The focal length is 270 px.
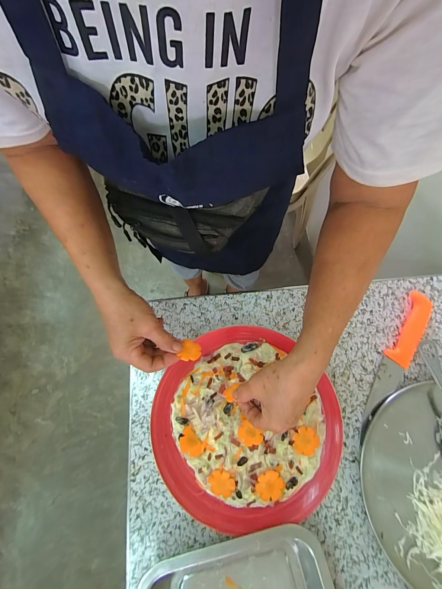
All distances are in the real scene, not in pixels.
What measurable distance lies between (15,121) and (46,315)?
3.805 ft

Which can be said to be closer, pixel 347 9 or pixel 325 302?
pixel 347 9

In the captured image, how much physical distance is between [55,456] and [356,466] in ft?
3.629

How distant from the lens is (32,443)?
40.78 inches

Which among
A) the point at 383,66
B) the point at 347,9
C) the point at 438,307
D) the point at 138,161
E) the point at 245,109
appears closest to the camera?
the point at 347,9

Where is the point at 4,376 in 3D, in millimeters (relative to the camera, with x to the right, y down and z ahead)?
(-910, 345, 1135)

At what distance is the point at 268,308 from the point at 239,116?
307mm

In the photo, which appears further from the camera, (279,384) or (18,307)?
(18,307)

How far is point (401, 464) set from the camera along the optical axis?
15.28 inches

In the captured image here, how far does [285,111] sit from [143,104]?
106 millimetres

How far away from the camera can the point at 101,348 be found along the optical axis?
116.4 centimetres

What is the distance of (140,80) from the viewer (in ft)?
0.614

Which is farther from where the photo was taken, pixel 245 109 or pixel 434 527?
pixel 434 527

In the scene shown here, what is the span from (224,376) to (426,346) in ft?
1.073

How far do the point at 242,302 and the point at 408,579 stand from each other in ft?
1.379

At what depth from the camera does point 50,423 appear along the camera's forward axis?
1.063 metres

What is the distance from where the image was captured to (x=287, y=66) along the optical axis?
16.2 cm

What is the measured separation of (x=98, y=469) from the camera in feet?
3.371

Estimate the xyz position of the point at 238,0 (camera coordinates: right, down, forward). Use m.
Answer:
(0.009, -0.157, 0.144)

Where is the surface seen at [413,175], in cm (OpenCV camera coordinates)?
(16.4, -10.2, 23.0)

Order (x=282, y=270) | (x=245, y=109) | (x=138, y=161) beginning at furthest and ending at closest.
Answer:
(x=282, y=270), (x=138, y=161), (x=245, y=109)

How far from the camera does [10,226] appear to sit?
1.393 metres

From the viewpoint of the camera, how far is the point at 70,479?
100.2 centimetres
